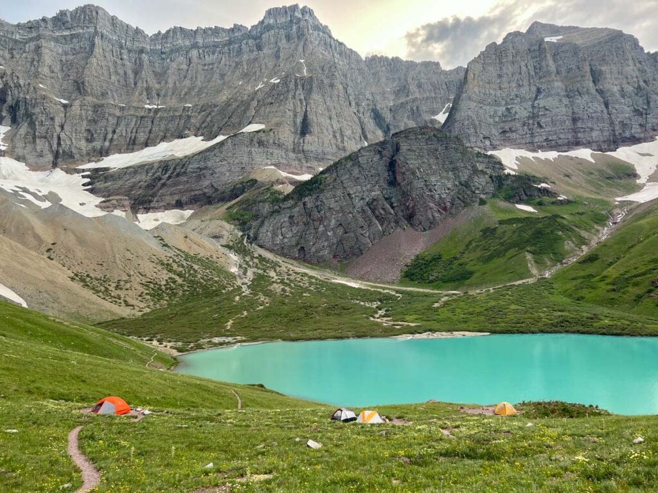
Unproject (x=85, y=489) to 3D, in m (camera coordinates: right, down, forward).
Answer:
(-8.38, 8.38, 13.15)

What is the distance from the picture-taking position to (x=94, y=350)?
5622 centimetres

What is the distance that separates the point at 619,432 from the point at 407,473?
36.8ft

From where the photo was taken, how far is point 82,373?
34.5 meters

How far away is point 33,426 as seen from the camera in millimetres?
19500

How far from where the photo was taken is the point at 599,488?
35.4 feet

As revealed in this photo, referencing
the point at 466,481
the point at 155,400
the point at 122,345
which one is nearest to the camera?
the point at 466,481

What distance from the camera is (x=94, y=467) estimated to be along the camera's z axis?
15312 mm

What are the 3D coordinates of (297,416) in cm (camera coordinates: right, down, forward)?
(-232, 1239, 2781)

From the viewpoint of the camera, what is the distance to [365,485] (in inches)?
503

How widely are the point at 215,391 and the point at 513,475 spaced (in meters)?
33.3

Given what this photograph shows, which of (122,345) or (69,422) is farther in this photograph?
(122,345)

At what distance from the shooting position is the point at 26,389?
28.0 metres

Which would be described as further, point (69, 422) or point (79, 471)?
point (69, 422)

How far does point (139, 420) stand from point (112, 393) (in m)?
10.9

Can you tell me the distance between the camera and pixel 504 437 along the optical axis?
1850cm

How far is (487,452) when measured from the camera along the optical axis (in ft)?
51.8

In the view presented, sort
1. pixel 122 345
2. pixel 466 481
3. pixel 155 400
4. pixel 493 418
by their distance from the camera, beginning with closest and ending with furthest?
pixel 466 481, pixel 493 418, pixel 155 400, pixel 122 345

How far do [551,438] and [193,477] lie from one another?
1569 cm

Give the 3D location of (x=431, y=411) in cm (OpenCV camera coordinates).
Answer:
(925, 1487, 3444)

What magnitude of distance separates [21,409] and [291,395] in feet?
136

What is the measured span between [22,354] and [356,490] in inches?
1448
